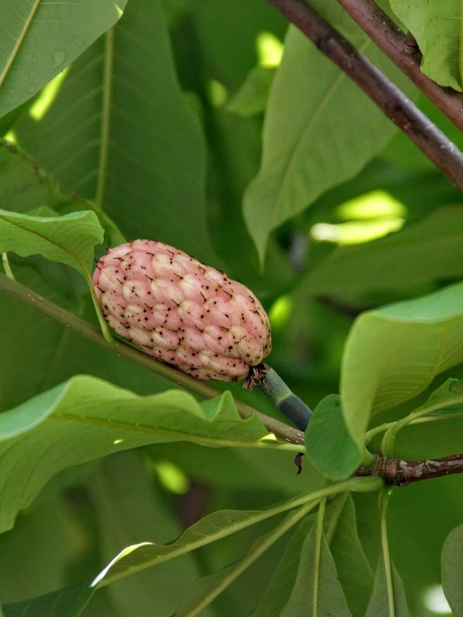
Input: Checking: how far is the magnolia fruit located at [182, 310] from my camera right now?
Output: approx. 58.1cm
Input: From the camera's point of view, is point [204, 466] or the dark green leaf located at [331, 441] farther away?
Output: point [204, 466]
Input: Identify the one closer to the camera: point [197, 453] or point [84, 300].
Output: point [84, 300]
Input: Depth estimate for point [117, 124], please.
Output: approx. 81.3cm
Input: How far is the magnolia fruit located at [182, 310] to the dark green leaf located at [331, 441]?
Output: approx. 11.4cm
